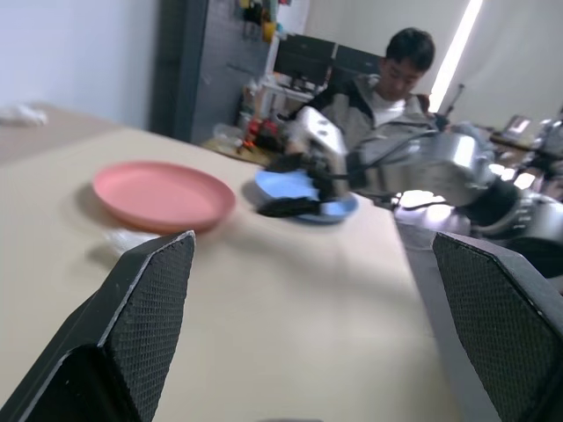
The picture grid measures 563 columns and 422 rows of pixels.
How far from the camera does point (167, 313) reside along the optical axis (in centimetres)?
8.1

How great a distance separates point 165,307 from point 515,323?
0.240 ft

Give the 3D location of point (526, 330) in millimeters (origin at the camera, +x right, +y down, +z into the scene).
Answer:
(45, 22, 63)

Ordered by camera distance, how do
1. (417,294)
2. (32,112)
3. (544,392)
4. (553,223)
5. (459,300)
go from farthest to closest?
(32,112) > (417,294) > (553,223) > (459,300) > (544,392)

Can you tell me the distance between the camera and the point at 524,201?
36.9 centimetres

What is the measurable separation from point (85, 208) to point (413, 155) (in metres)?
0.389

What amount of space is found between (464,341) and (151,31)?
119.7cm

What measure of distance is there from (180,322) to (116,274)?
0.027 metres

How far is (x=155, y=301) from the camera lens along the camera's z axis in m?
0.074

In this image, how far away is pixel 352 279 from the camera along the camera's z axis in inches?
17.14

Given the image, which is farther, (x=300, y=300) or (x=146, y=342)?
(x=300, y=300)

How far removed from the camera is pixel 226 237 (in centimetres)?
44.8

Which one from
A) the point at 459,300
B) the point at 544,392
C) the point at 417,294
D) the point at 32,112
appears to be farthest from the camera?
the point at 32,112

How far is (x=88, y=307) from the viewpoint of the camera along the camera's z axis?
63mm

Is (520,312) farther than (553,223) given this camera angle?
No

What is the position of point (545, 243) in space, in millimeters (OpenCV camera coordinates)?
(275, 32, 356)

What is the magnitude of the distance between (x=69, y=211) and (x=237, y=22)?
113.1 centimetres

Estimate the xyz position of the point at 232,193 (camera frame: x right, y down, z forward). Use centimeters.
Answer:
(-7.1, -2.8, 51.5)

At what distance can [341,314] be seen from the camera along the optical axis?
14.48 inches

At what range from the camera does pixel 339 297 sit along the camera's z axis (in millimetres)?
394

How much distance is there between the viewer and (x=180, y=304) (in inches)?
3.56

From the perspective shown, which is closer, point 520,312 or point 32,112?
point 520,312

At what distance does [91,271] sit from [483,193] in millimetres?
411
